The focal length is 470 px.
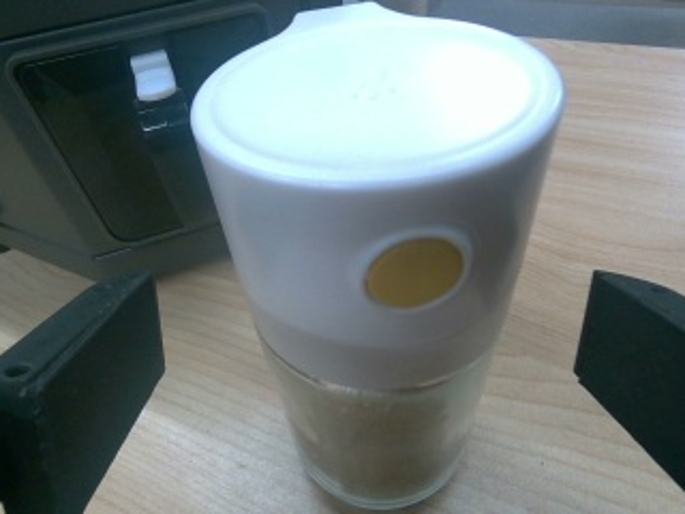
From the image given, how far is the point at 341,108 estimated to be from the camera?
0.070 m

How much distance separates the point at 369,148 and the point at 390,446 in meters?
0.075

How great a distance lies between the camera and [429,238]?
0.062m

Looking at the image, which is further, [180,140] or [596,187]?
[596,187]

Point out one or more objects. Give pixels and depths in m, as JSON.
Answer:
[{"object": "white-capped jar", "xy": [377, 247], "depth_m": 0.062}]

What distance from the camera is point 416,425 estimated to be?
0.101 metres

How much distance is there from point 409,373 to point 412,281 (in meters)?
0.024

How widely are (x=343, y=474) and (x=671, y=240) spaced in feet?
0.662

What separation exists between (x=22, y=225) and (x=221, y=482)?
0.149 meters

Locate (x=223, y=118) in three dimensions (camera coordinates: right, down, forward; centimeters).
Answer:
(-1.8, -2.1, 6.9)

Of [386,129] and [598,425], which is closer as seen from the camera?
[386,129]

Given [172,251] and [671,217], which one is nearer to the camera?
[172,251]

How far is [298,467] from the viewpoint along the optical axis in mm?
157

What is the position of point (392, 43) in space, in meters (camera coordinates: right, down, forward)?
(0.009, -0.040, 0.087)

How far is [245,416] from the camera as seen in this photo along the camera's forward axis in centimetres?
17.1

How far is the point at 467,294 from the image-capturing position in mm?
72

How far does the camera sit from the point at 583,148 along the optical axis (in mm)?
295

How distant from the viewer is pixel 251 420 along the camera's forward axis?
6.69 inches
